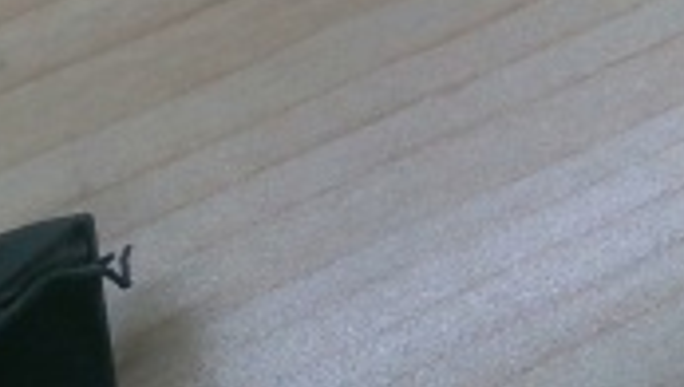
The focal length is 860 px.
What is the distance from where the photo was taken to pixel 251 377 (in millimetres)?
103

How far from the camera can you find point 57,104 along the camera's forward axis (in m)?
0.12

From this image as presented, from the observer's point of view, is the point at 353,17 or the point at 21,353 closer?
the point at 21,353

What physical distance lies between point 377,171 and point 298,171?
1.0cm

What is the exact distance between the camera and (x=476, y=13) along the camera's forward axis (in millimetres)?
119

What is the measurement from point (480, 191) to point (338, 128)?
0.02m

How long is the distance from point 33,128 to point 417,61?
5.2 centimetres

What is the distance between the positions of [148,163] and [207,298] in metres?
0.02

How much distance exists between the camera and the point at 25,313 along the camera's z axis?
0.07 meters

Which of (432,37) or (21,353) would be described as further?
(432,37)

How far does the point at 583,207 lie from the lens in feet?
0.35

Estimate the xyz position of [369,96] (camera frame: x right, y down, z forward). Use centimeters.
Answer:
(0.4, -1.3, 11.5)

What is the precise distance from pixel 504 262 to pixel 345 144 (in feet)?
0.09

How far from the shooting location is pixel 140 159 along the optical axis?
0.376ft

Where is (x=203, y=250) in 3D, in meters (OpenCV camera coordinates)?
(-0.017, 0.007, 0.109)

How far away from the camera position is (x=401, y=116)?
0.374ft

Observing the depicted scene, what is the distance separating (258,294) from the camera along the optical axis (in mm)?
107

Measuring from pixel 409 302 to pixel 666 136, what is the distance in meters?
0.04

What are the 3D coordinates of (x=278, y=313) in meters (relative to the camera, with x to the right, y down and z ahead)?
(-0.007, 0.015, 0.106)

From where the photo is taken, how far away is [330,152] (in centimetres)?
11.3
